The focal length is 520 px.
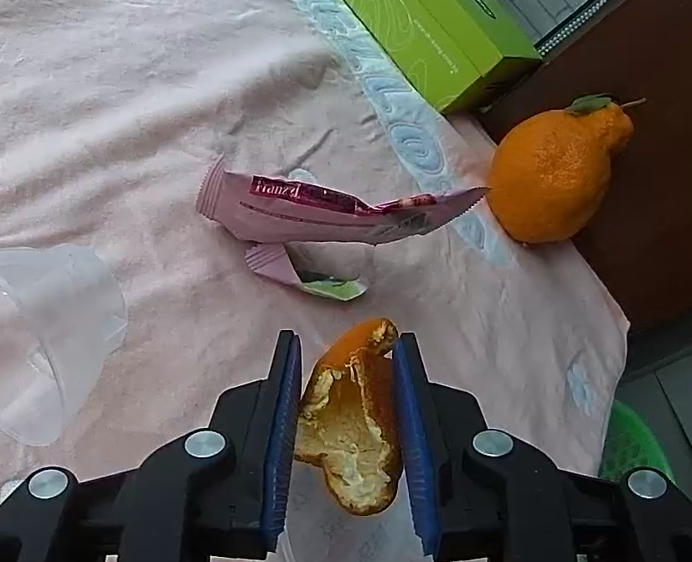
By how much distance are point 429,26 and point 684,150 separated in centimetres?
27.6

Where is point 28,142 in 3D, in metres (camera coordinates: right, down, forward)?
(-0.145, -0.059, 0.196)

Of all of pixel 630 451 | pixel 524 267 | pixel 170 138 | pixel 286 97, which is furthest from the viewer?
pixel 630 451

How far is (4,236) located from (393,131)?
30.7 cm

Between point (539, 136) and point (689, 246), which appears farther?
point (689, 246)

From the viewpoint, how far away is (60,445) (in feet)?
0.523

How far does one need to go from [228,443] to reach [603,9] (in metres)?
0.521

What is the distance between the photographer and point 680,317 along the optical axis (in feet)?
2.502

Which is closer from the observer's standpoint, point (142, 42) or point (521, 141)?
point (142, 42)

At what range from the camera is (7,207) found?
7.06 inches

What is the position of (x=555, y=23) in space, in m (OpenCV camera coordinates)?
(0.477, -0.566, 0.988)

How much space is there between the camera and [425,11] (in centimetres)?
42.2

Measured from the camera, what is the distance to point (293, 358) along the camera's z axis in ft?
0.369

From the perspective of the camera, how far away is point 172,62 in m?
0.276

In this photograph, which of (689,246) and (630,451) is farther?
(630,451)

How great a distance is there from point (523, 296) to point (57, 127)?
1.161 feet

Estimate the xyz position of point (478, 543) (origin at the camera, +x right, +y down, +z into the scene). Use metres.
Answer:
(0.021, 0.042, 0.072)

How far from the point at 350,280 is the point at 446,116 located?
0.257 metres

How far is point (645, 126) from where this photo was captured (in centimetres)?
41.9

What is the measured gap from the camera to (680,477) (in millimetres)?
798

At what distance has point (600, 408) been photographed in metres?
0.411

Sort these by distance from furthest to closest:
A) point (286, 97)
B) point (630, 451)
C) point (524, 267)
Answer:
1. point (630, 451)
2. point (524, 267)
3. point (286, 97)

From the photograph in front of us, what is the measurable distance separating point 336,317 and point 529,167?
0.225 metres
